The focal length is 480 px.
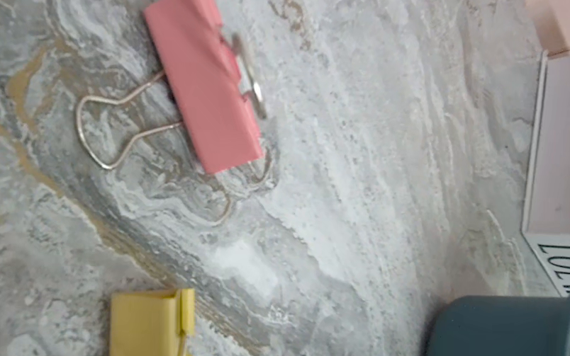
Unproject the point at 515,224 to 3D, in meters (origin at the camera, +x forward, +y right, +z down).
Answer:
(0.398, 0.171, 0.035)

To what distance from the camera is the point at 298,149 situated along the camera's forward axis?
0.633ft

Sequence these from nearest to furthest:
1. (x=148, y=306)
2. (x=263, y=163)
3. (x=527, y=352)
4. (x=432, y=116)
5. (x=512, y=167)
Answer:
1. (x=148, y=306)
2. (x=263, y=163)
3. (x=527, y=352)
4. (x=432, y=116)
5. (x=512, y=167)

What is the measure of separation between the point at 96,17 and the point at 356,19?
13.7cm

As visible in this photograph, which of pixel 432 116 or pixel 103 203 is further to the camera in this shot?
pixel 432 116

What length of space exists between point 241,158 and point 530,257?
13.94 inches

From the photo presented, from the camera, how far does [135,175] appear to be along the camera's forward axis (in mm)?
133

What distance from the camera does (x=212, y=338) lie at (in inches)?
6.00

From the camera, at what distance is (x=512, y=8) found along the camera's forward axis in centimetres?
41.2

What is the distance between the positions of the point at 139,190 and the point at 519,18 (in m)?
0.385

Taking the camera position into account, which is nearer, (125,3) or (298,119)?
(125,3)

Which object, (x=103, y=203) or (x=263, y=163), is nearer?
(x=103, y=203)

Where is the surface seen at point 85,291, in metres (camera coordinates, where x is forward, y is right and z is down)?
(0.119, -0.053, 0.029)

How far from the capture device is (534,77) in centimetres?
45.0

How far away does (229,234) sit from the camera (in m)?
0.161

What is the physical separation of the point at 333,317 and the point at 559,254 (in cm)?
28.4

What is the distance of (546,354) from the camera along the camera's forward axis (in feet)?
0.727

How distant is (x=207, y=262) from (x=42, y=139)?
0.064 metres

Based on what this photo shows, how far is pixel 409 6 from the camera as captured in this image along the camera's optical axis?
275mm

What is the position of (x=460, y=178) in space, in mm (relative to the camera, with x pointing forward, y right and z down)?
(317, 104, 2)

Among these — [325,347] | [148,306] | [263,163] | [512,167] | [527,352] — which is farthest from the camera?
[512,167]

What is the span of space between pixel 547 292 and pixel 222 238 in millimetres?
391

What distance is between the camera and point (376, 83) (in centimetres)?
24.4
